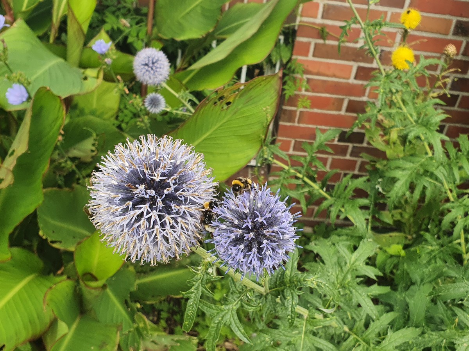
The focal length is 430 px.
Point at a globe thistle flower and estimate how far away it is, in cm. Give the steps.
Position in the image: (150, 199)
Edge pixels: (129, 259), (172, 138)
Span in pixels = sqrt((172 - 129)**2 + (259 - 138)**2) = 128 px
Real span ~ 5.6 cm
Distance from the camera = focal length * real span / span in pixels = 430 * 5.6 / 128 = 18.8 cm
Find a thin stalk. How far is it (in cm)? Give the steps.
Position in the image: (244, 280)
Edge pixels: (192, 249), (307, 316)
Span in pixels = sqrt((307 - 192)**2 + (316 - 249)**2) = 133 px
Real span ~ 6.3 cm
Distance from the camera = focal length * real span / span in pixels = 430 * 6.3 / 133 = 20.4 cm
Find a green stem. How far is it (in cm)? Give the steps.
Position in the image: (309, 183)
Edge pixels: (271, 157), (355, 222)
Span in pixels = sqrt((355 - 271)**2 + (222 - 157)**2) = 106 px
Real span ~ 7.5 cm
Distance from the camera = focal length * real span / span in pixels = 430 * 7.5 / 106 = 30.4 cm
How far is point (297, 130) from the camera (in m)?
0.40
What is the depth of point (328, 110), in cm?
38.7
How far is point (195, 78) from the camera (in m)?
0.36
